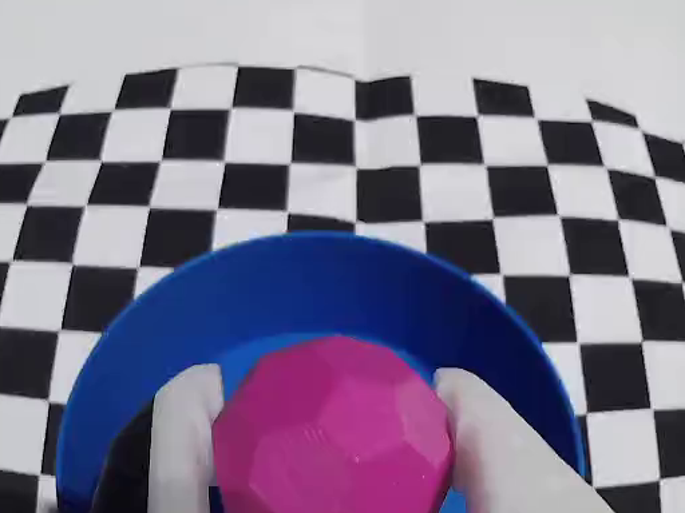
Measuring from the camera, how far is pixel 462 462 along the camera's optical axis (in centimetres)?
9.8

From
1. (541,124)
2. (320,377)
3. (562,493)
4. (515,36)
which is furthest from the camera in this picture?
(515,36)

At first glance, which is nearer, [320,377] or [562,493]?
[562,493]

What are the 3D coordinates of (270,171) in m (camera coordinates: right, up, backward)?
(-0.022, 0.025, -0.219)

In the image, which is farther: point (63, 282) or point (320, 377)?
point (63, 282)

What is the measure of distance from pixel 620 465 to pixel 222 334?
0.350 feet

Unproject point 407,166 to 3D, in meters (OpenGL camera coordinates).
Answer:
(0.020, 0.028, -0.223)

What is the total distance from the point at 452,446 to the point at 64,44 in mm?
221

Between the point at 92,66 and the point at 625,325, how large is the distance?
0.198 m

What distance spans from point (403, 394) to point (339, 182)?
0.126m

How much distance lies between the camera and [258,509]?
0.308 ft

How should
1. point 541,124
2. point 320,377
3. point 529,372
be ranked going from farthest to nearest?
point 541,124 > point 529,372 > point 320,377

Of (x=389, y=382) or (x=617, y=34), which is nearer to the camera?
(x=389, y=382)

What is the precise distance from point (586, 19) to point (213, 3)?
152 millimetres

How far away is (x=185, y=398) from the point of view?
0.106 m

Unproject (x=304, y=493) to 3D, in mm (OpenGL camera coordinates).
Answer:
(-5, -31, -92)

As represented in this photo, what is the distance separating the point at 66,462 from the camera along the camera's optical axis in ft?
0.412

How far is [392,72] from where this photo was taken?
247 mm

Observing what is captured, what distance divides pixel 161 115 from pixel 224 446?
15.5 centimetres

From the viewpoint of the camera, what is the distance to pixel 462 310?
0.522 ft

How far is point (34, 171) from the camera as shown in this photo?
0.702 feet

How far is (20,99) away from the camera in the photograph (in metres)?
0.233

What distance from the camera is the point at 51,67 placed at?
243 mm
